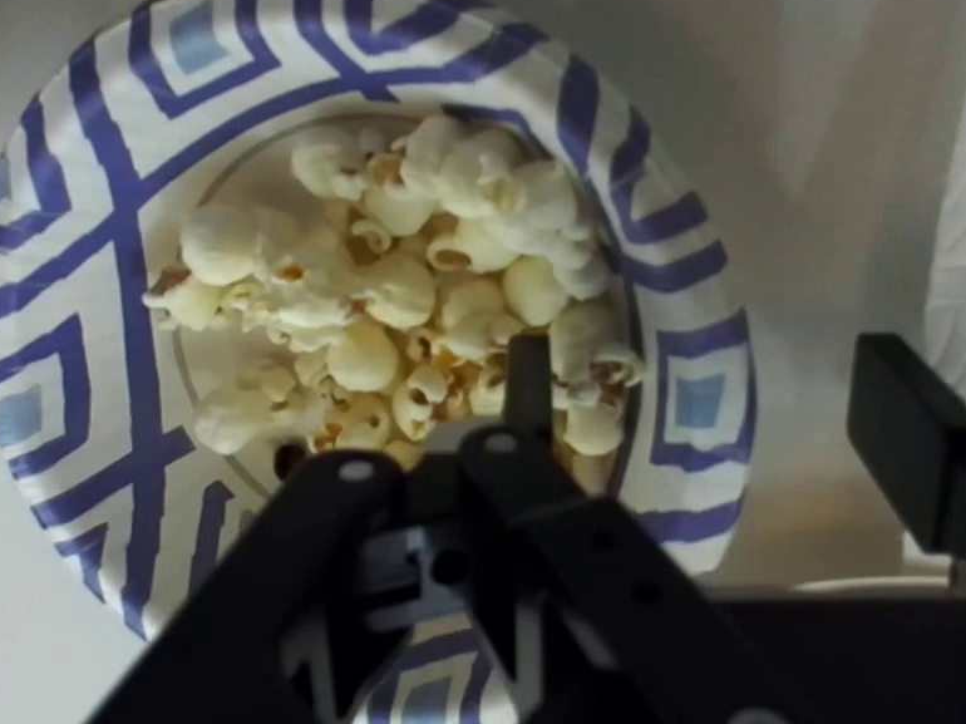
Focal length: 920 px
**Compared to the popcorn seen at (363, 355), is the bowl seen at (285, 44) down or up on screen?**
up

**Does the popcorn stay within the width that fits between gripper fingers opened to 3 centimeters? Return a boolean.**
true

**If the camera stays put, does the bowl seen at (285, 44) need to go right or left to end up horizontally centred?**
right

